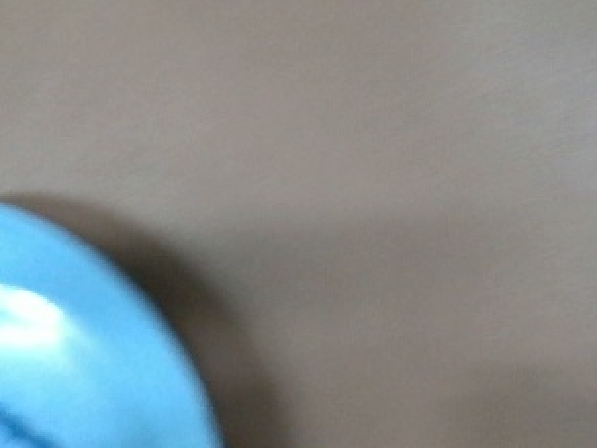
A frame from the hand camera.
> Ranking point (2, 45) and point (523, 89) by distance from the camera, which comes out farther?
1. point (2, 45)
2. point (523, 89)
1
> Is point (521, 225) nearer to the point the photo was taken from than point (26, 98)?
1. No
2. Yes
2
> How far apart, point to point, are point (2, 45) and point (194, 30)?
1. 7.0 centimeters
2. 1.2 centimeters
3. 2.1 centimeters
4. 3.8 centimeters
1
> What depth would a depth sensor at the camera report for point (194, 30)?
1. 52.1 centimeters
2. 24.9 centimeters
2
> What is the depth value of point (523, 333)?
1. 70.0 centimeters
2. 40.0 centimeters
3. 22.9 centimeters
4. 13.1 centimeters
3
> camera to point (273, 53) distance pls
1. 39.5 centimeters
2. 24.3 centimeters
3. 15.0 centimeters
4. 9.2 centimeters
2
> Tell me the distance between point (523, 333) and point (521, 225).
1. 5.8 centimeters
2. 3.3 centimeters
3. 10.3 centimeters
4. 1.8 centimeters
2
